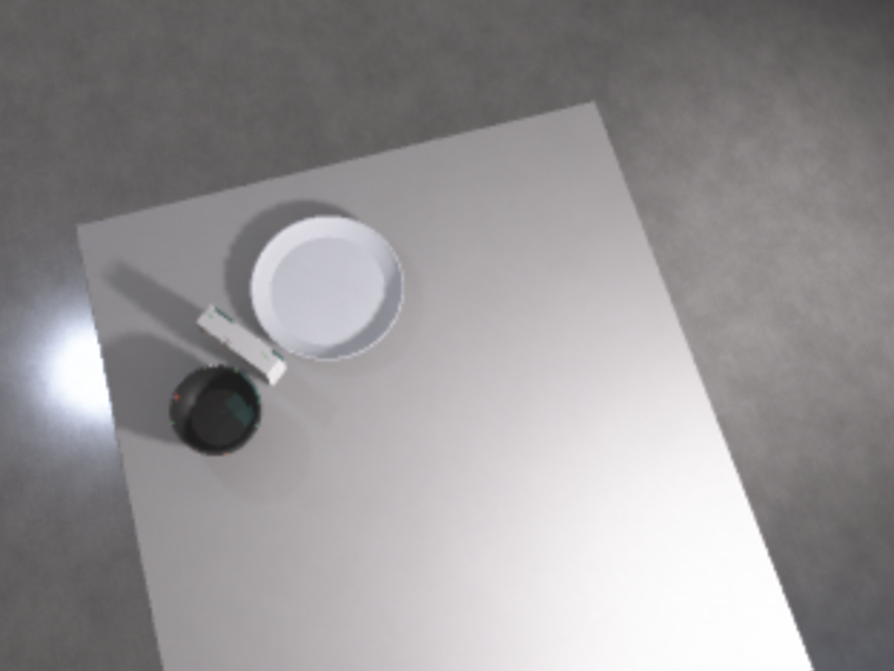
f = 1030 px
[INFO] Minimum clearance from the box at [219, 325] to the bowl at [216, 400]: 1.2 centimeters
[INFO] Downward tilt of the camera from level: 72 degrees
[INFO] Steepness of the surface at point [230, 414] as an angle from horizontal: 1 degree
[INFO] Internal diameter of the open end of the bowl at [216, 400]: 9.4 centimeters
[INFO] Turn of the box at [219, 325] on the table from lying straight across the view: 36 degrees
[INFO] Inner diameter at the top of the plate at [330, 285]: 17.4 centimeters
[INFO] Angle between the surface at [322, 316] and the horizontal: 0 degrees
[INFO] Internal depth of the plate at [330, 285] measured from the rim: 1.3 centimeters
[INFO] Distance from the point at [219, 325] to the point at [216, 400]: 8.8 centimeters
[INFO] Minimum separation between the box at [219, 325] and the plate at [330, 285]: 1.5 centimeters
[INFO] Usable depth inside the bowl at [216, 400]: 4.1 centimeters
